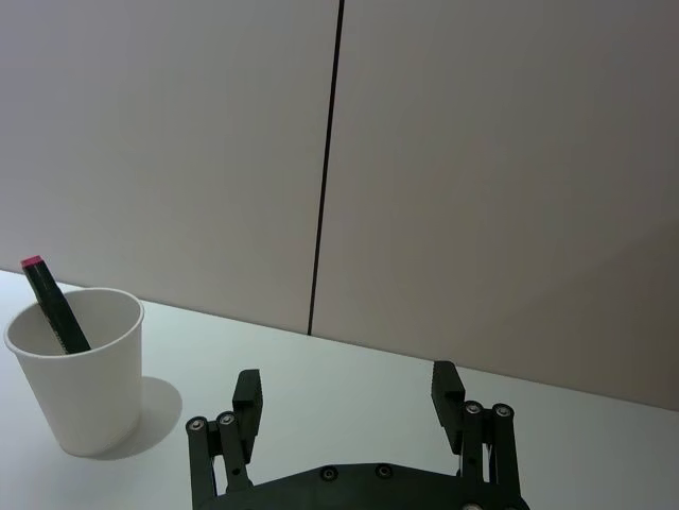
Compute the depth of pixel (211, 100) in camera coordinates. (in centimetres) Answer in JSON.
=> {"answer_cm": 40.9}
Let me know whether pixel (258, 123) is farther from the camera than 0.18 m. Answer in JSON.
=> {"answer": true}
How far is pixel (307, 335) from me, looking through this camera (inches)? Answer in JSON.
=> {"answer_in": 20.1}
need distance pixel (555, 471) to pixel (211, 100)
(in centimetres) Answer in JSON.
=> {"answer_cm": 49.8}
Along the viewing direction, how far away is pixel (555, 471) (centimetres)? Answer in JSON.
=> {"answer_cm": 40.8}
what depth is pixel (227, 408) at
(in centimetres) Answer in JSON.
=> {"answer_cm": 41.2}
